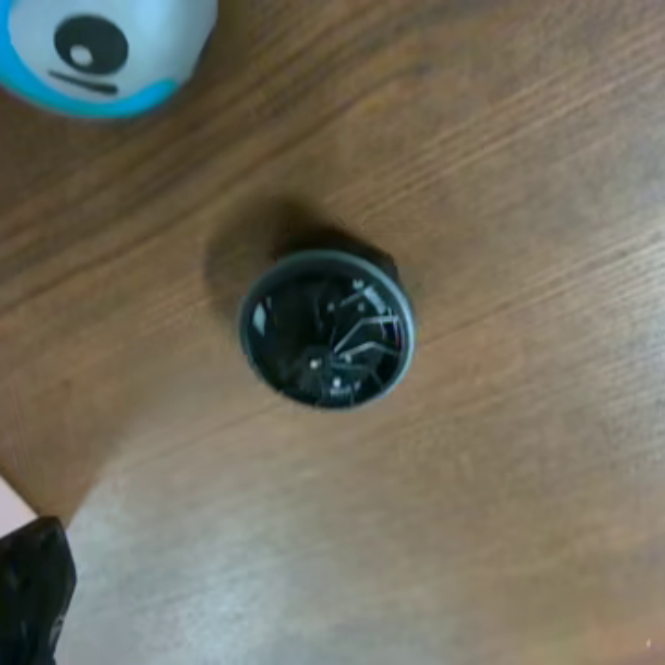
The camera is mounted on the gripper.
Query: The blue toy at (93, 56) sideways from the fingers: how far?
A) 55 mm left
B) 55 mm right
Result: A) 55 mm left
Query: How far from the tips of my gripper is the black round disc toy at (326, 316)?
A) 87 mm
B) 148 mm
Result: A) 87 mm
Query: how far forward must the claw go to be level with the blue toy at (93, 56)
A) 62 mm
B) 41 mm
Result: A) 62 mm
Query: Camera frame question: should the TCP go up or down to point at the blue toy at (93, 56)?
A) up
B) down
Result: A) up
